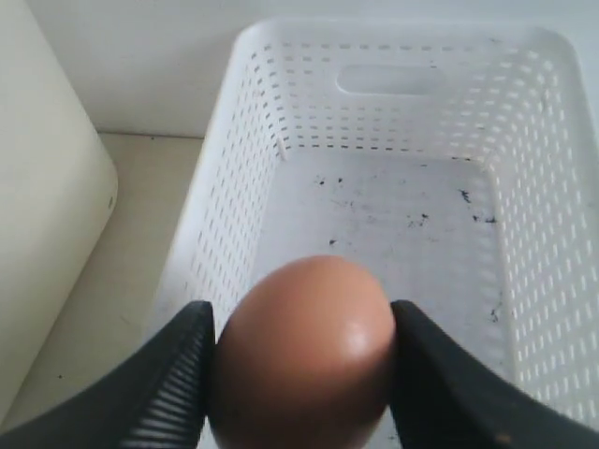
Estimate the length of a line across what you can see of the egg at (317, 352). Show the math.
True size ≈ 3.9 cm
Edge pixels: (215, 352), (392, 352)
Size in the image = 392 − 215 = 177 px
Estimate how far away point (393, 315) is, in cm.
10.8
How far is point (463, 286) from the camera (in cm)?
23.1
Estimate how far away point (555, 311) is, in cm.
17.7
